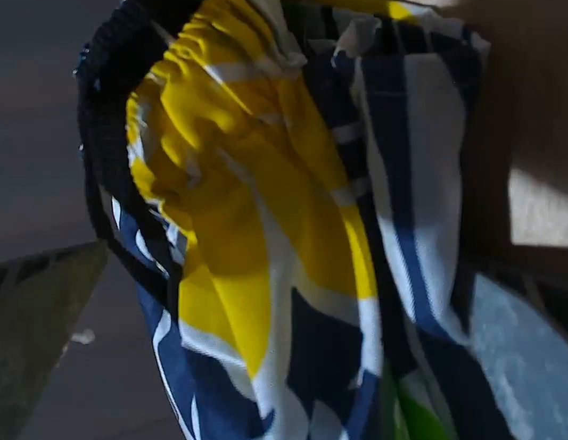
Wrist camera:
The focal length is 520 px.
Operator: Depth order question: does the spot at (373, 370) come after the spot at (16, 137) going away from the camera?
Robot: No
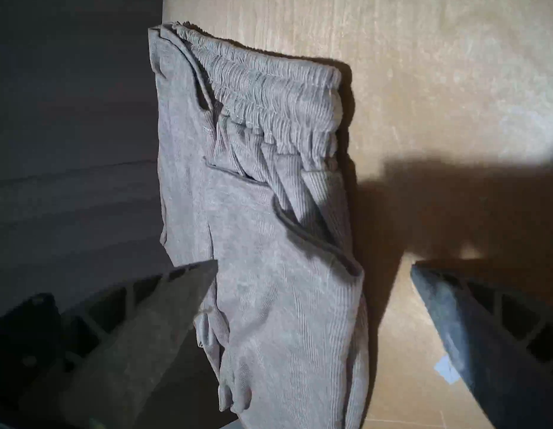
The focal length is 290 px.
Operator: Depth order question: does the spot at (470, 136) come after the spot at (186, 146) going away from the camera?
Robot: No
